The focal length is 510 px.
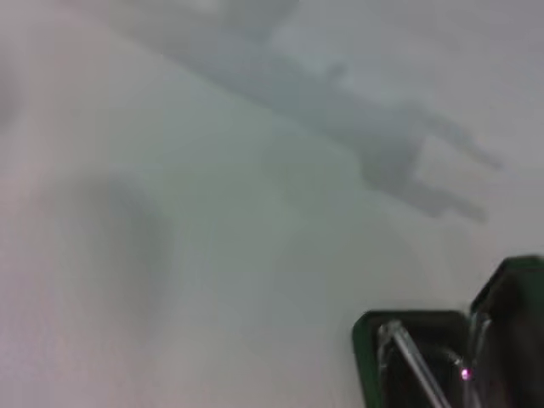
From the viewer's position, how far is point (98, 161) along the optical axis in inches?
11.29

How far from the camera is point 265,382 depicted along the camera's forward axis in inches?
9.68

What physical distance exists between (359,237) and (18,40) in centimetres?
23.9

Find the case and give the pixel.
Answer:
[373,339]

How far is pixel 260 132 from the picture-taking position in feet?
1.09

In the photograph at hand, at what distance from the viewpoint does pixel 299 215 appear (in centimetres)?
30.5

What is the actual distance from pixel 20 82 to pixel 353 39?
24.3 cm

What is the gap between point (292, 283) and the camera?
279mm

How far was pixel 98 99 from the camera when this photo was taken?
12.20 inches

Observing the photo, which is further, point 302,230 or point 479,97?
point 479,97

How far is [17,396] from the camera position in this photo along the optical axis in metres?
0.21

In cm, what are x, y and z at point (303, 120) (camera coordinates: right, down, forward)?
(1.7, -5.9, 34.9)

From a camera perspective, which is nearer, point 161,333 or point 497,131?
point 161,333

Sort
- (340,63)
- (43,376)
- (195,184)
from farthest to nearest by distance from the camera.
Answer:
(340,63) > (195,184) > (43,376)

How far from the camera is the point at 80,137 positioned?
0.29 meters

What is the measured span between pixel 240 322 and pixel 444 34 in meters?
0.33

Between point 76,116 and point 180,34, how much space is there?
4.06 inches

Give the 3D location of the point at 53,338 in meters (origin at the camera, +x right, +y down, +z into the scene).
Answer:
(-0.099, 0.058, 0.229)
